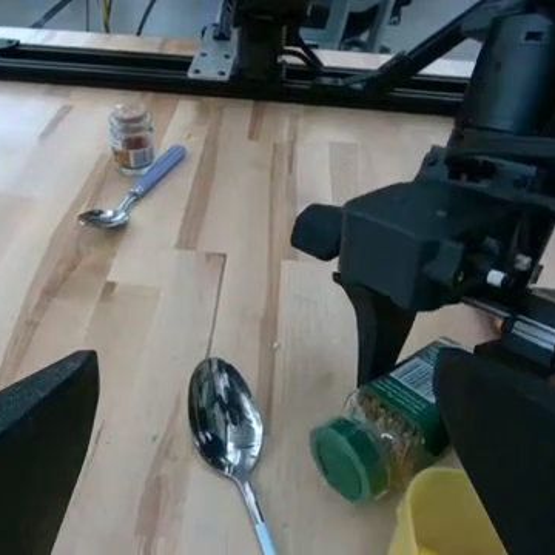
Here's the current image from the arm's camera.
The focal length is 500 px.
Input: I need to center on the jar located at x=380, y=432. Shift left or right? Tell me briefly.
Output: Going by the photo, right.
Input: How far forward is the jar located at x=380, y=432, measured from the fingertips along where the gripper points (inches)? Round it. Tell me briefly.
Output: 4 inches more.
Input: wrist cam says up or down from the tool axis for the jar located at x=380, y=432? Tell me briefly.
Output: Down, in its own frame.
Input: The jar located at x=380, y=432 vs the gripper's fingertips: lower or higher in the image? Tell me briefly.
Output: The jar located at x=380, y=432 is lower in the image.
